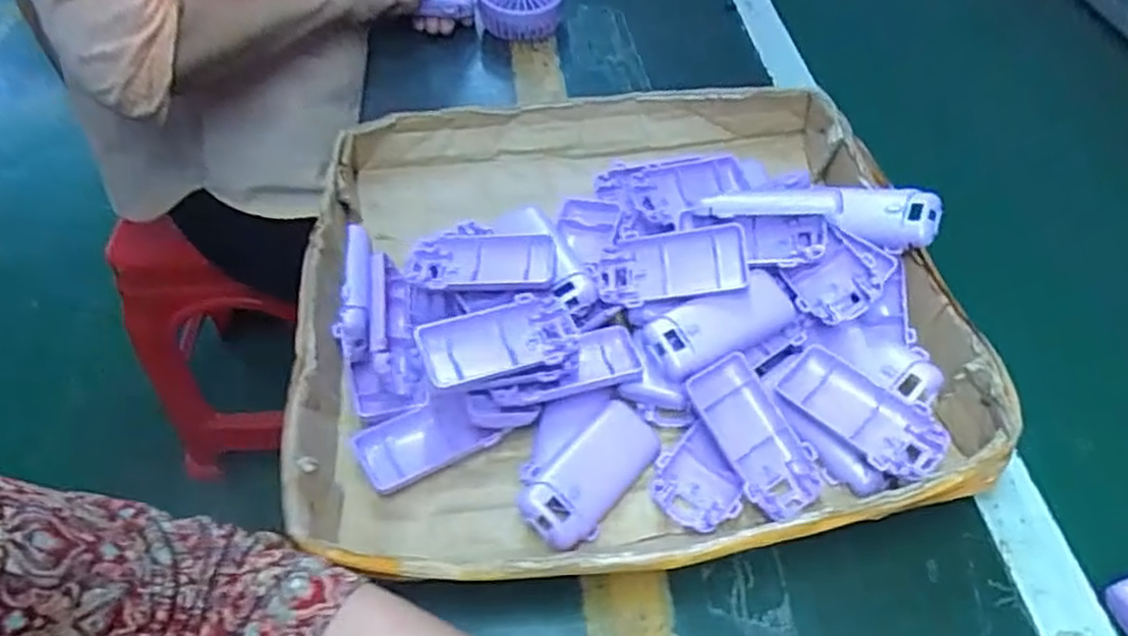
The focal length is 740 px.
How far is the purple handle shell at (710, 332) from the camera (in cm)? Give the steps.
Edges: (652, 357), (784, 291)
True size: about 9.1 cm
Size in the image = sqrt((784 - 652)^2 + (357 - 291)^2) = 148 px
Depth = focal length * true size / size in the image = 740 * 9.1 / 148 = 45.5 cm
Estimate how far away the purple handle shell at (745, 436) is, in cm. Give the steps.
Edges: (710, 366), (798, 513)
True size: about 10.0 cm
Size in the image = sqrt((798 - 710)^2 + (513 - 366)^2) = 171 px
Depth = focal length * true size / size in the image = 740 * 10.0 / 171 = 43.3 cm
